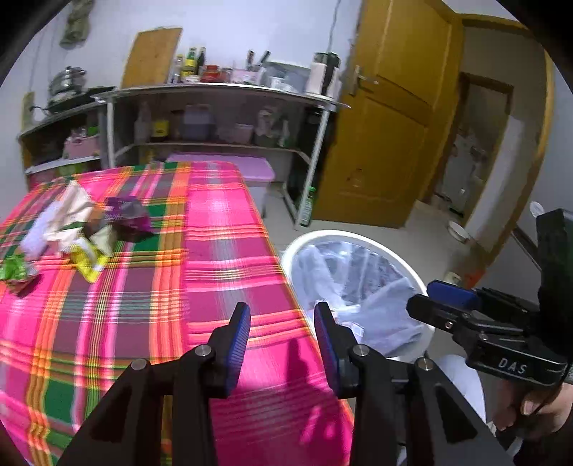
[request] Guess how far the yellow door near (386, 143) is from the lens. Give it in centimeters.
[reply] It's 111.3 cm away.
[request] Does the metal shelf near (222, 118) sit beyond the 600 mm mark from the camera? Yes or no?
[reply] yes
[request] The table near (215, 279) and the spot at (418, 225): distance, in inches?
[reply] About 80.9 in, straight-line.
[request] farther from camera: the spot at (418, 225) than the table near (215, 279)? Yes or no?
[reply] yes
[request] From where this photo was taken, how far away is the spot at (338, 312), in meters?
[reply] The spot at (338, 312) sits about 0.427 m away.
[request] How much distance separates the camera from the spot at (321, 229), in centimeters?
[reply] 131.2 cm from the camera.
